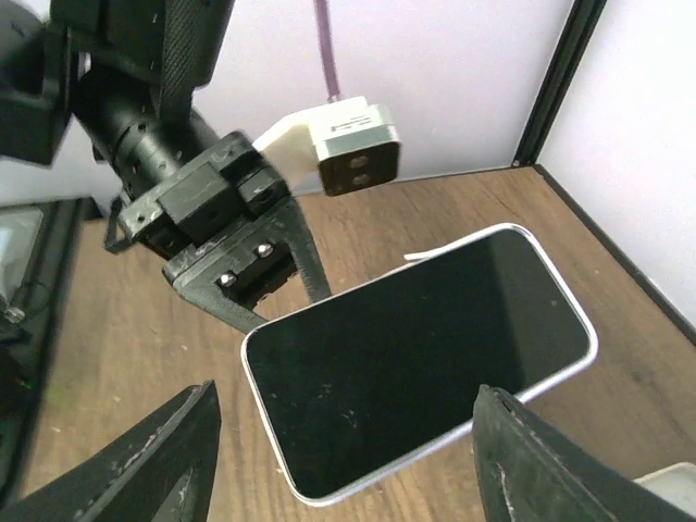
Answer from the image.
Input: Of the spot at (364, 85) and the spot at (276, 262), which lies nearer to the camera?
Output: spot at (276, 262)
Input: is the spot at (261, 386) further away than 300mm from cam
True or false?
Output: false
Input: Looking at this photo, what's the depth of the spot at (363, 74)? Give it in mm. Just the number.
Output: 597
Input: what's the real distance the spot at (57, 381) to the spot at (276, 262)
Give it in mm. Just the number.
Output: 360
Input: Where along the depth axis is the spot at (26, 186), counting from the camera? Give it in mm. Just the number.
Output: 596
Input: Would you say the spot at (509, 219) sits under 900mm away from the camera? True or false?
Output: true
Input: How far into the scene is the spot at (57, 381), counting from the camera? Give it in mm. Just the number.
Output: 430
